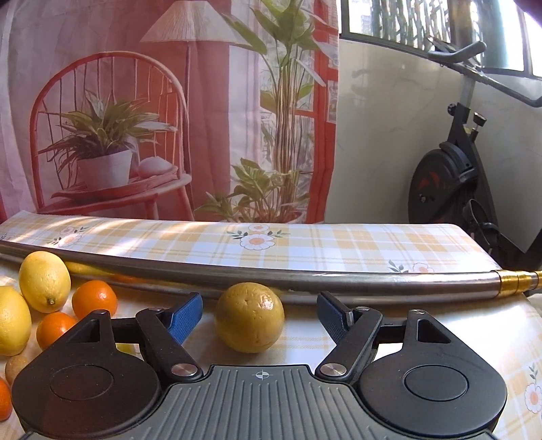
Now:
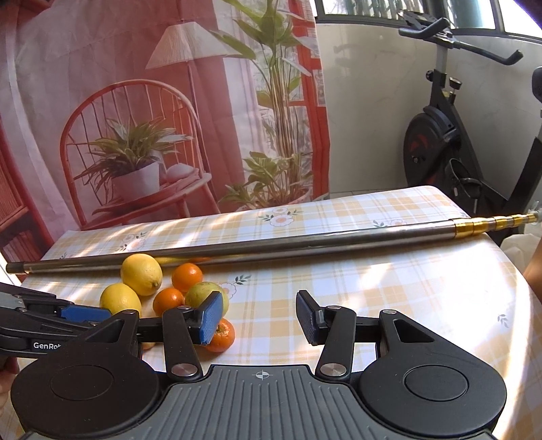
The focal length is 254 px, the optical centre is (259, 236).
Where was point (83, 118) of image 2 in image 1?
[61, 86]
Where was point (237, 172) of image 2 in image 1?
[223, 179]
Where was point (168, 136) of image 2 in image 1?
[149, 122]
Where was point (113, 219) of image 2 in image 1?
[73, 207]
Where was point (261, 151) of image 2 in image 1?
[254, 159]
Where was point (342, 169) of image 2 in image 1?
[341, 199]
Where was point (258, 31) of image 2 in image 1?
[275, 26]
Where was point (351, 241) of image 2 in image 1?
[361, 290]
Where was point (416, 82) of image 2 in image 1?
[434, 116]
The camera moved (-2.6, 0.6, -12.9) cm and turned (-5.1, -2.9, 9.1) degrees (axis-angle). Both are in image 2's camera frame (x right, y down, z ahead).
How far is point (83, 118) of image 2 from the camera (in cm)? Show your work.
Match in image 1: (61, 86)
Lens distortion: too large to triangulate
Depth by eye: about 48.4 cm
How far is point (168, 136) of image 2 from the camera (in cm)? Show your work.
Match in image 1: (149, 122)
Lens distortion: too large to triangulate
Depth by eye: about 63.6 cm
